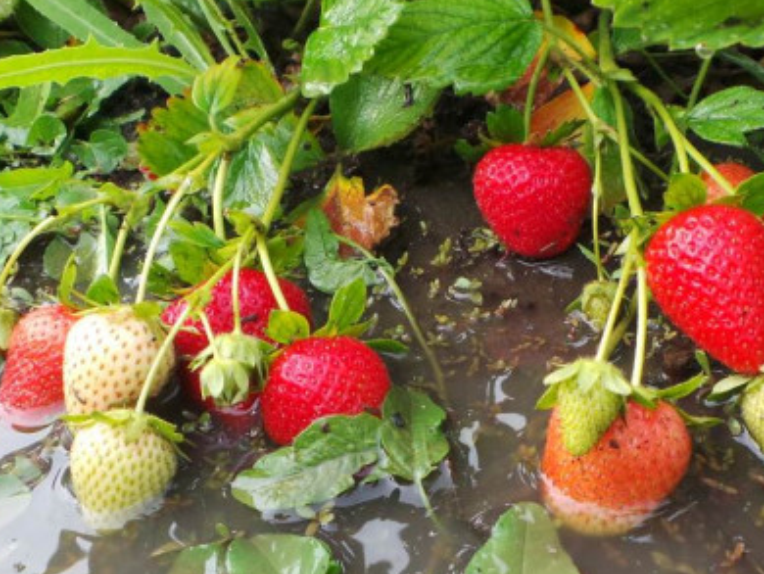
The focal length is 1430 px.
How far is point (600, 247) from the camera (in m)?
0.378
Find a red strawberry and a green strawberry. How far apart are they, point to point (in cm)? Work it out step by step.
Red strawberry: pixel (719, 283), depth ≈ 30.9 cm
Green strawberry: pixel (120, 465), depth ≈ 32.1 cm
Gap across the image ≈ 13.9 cm
Depth gap = 32.1 − 30.9 = 1.2 cm
Total distance = √(gap across the image² + depth gap²) = √(13.9² + 1.2²) = 14.0 cm
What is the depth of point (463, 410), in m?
0.346
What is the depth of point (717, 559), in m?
0.305
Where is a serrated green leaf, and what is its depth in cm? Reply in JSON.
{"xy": [40, 71], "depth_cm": 35.7}
